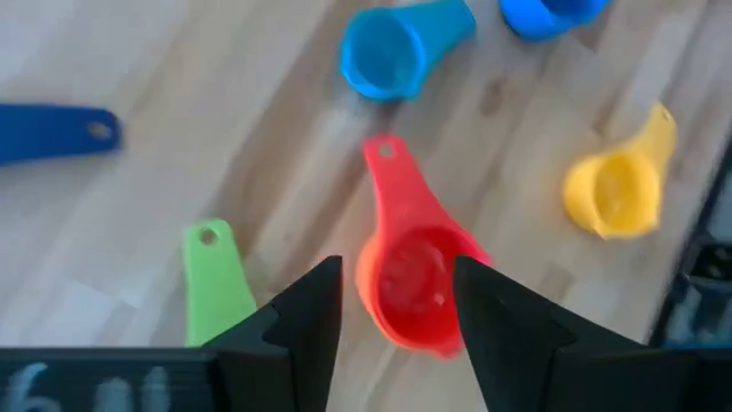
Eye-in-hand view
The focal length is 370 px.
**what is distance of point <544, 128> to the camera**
326 millimeters

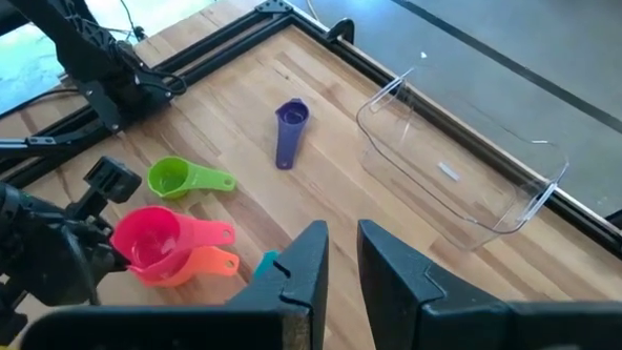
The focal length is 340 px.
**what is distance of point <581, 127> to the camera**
1642 millimeters

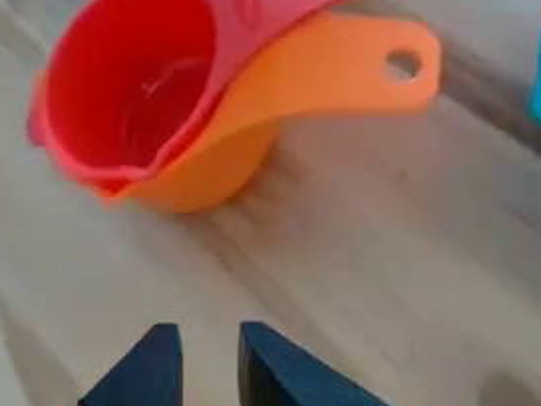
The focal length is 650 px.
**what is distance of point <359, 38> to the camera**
207 millimeters

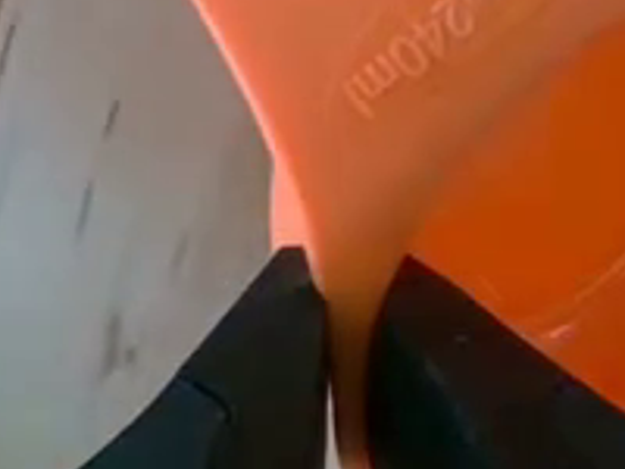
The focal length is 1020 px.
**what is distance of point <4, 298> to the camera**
178 millimeters

